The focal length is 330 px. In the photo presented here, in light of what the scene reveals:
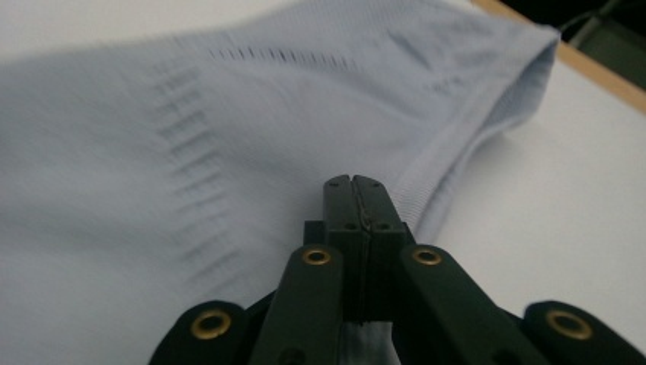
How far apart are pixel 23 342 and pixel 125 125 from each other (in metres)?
0.072

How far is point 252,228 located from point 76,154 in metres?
0.062

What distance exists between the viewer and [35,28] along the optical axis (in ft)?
0.541

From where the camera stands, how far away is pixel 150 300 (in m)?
0.090

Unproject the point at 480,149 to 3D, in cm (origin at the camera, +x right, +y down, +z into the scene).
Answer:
(8.9, -1.8, 18.6)

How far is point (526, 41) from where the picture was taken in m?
0.159

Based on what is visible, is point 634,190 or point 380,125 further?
point 634,190

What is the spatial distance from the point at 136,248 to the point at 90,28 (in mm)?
146

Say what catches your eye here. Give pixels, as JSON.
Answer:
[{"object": "ribbed hem", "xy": [445, 178]}]

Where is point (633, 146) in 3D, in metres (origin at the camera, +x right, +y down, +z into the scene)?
(0.208, -0.024, 0.220)

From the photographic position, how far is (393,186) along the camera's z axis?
125mm

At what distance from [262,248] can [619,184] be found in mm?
215

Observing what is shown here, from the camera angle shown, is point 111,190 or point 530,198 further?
point 530,198

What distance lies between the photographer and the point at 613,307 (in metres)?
0.145

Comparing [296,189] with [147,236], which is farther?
[296,189]

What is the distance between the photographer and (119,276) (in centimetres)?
9.1

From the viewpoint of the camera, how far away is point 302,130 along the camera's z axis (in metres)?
0.128

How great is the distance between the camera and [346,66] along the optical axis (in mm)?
160
